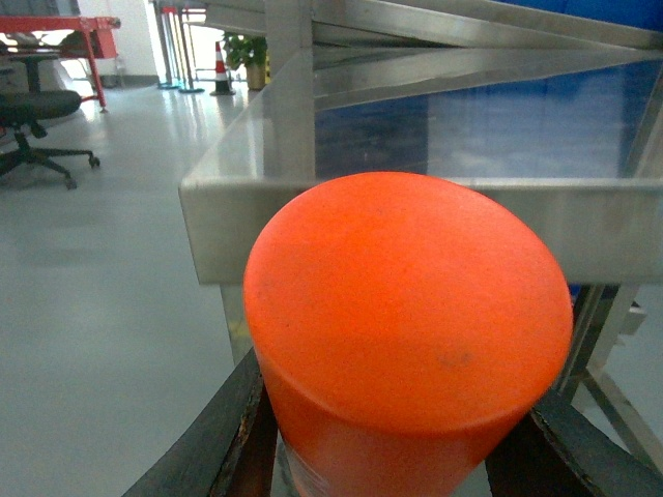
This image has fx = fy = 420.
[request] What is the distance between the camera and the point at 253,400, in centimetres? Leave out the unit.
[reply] 7.3
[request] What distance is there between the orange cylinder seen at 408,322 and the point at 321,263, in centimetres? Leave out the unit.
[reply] 1.6
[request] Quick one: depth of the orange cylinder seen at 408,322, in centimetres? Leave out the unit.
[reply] 6.0
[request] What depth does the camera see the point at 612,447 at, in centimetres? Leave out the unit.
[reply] 6.7
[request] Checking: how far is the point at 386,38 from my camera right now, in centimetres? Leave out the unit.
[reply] 65.5
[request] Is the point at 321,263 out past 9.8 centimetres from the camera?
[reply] no
